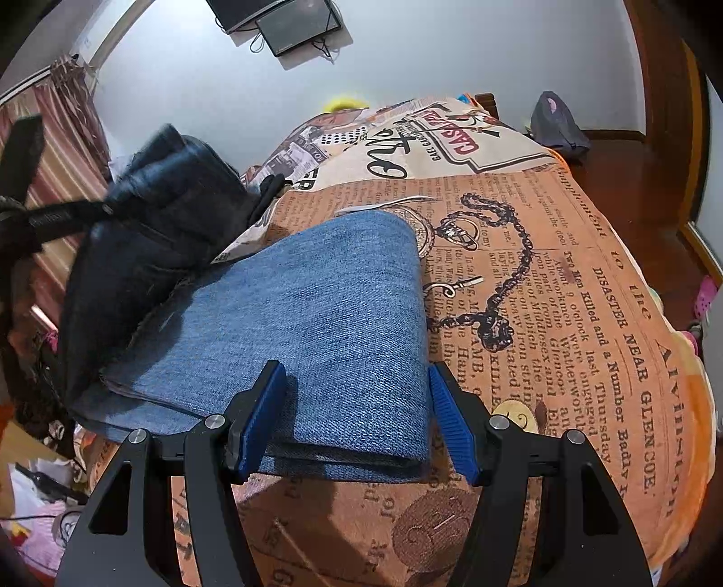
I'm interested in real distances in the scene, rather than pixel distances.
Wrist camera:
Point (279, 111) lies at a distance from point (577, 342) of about 69 inches.
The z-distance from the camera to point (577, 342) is 5 inches.
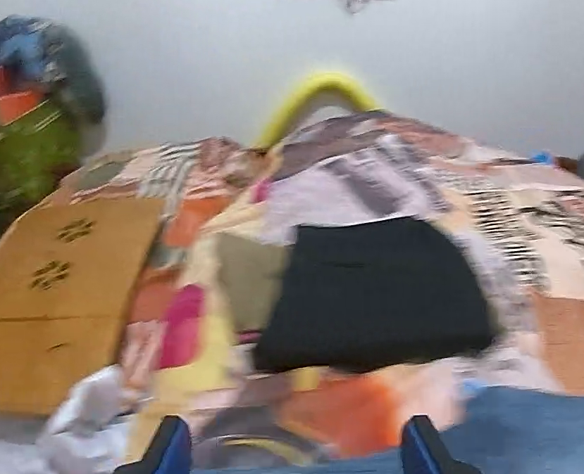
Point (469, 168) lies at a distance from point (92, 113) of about 54 inches.
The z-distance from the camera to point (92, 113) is 60 inches.
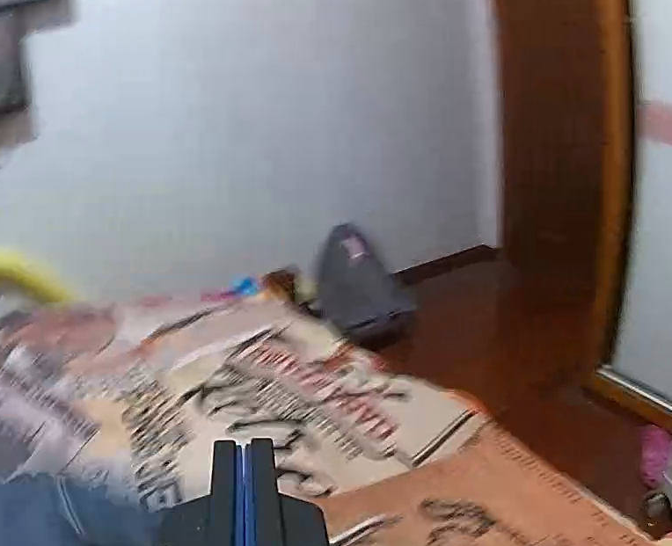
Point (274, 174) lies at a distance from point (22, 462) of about 56 inches.
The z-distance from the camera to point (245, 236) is 73 inches.
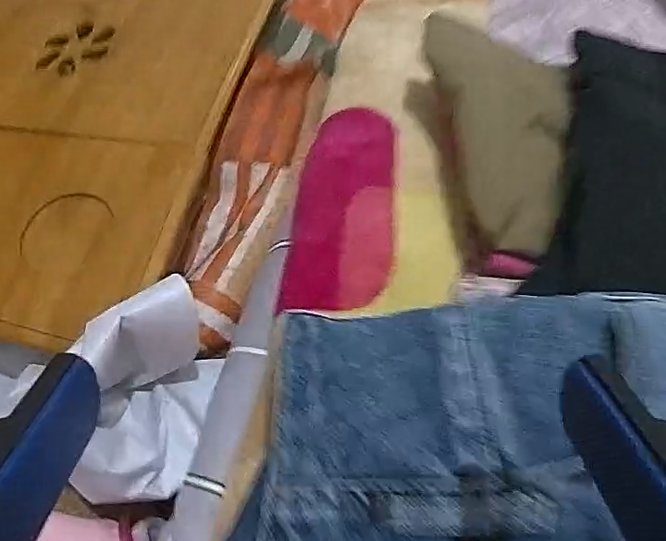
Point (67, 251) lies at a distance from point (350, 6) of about 18 inches.
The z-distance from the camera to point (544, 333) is 8 inches.
